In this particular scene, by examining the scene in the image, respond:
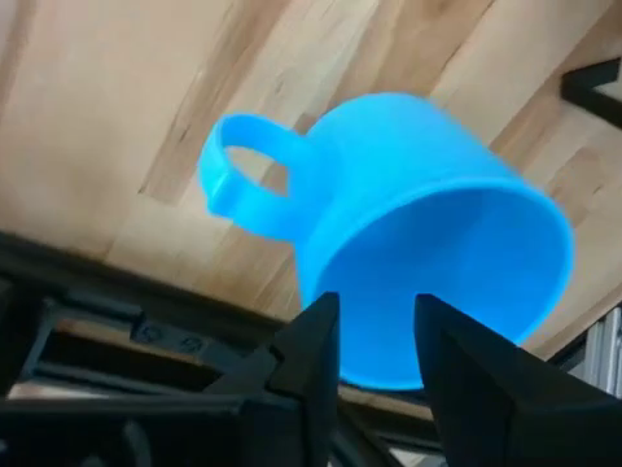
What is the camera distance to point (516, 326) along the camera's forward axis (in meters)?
0.14

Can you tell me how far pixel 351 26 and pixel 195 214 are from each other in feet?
0.36

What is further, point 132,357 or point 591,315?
point 591,315

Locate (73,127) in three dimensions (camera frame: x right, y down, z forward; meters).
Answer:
(-0.095, -0.042, 0.174)

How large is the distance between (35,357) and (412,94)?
21.4 centimetres

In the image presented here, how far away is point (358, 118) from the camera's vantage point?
0.16 metres

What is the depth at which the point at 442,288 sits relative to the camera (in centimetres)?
17.0

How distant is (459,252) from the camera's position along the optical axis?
167mm

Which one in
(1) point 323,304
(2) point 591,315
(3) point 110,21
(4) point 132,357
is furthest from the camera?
(2) point 591,315

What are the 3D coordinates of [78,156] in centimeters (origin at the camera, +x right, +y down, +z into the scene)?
(-9.6, -3.2, 18.1)

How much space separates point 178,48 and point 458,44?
4.40 inches

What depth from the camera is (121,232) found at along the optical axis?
0.20 meters

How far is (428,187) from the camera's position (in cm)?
10.8

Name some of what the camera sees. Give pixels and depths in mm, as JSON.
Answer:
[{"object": "handle", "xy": [240, 175], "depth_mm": 115}]

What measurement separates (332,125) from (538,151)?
114 mm

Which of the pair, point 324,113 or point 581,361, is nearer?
point 324,113

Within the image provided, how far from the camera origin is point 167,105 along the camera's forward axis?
17.3 centimetres

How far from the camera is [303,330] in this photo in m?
0.08
